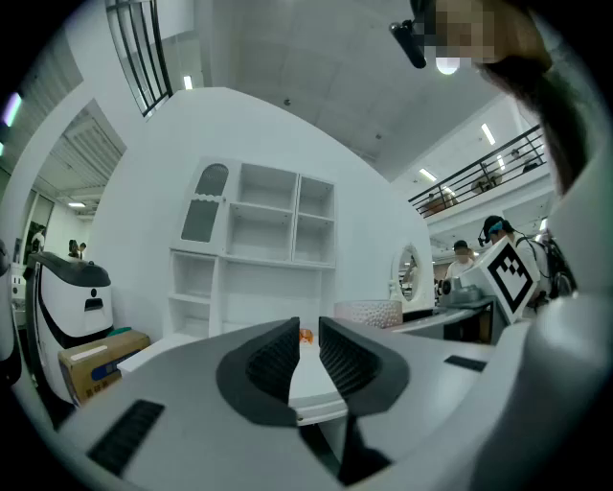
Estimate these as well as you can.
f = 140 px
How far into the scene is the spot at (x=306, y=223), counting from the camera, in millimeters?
The range from the camera to the spot at (x=306, y=223) is 1021 mm.
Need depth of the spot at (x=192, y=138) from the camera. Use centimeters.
The spot at (x=192, y=138) lies at roughly 101.6 cm from the camera.
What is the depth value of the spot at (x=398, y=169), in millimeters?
The estimated depth of the spot at (x=398, y=169) from the camera is 4073 mm.
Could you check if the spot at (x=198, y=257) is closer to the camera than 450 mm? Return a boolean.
false
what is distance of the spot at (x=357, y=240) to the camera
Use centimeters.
From the viewpoint of this photo, the spot at (x=357, y=240) is 126.7 cm away.
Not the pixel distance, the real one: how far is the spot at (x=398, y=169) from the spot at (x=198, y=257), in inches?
A string stretched from the spot at (x=398, y=169) to the spot at (x=198, y=257) would measure 223.2 in.
